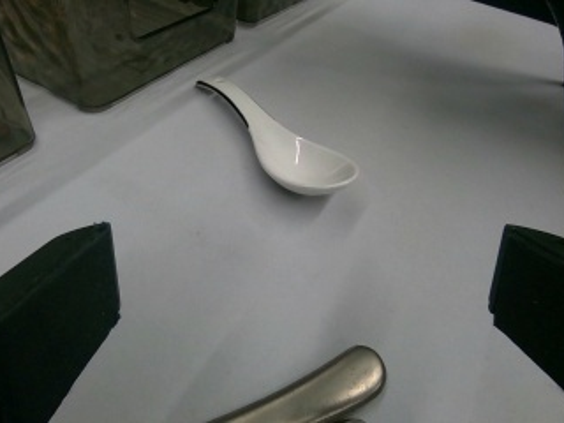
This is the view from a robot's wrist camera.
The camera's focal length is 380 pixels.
Find the real distance, not the image one, between the white spoon at (284, 147) and the grey metal handle at (319, 392). -> 12.5cm
How far is the grey metal handle at (319, 392) from me, looking through this camera? -> It's about 13.1cm away.
Report the depth value at the white spoon at (284, 147). -> It's roughly 21.0cm from the lens.
